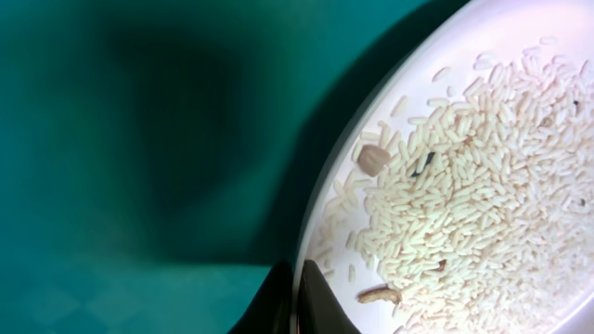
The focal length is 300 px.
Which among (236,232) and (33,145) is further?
(236,232)

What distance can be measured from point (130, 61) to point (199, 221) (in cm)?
4.7

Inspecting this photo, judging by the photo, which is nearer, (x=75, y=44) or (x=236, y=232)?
(x=75, y=44)

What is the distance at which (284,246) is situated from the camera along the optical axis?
3.98 inches

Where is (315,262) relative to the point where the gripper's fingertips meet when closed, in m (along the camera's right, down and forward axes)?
(0.007, -0.004, 0.001)

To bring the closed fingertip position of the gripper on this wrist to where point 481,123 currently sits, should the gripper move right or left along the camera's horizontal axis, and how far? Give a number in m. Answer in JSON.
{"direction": "right", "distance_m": 0.063}

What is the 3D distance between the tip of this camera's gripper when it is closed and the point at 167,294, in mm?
41

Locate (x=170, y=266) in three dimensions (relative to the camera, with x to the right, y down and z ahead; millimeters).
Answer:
(-39, 32, 94)

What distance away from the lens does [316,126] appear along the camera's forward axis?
0.09m

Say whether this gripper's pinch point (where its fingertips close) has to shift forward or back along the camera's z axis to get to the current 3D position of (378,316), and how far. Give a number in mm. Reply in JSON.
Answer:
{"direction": "forward", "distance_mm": 18}

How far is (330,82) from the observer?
8.6 cm

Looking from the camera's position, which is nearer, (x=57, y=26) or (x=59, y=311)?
(x=57, y=26)

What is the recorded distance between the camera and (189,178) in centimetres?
8.7

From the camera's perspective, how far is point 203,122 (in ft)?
0.27

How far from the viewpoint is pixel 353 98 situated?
9.0 cm

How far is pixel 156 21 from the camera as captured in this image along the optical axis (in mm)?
73

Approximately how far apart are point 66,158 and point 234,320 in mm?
74

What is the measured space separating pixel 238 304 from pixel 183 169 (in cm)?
5.2

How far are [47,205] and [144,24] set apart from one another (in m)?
0.05

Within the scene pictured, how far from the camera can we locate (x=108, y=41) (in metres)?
0.07

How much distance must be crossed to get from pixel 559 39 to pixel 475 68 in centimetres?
3.0

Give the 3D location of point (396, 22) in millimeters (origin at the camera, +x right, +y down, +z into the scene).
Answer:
(29, -41, 86)

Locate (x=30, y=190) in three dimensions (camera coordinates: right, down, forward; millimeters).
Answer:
(-68, 6, 77)

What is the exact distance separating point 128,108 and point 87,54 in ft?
0.05

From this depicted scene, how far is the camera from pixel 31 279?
8.5 centimetres
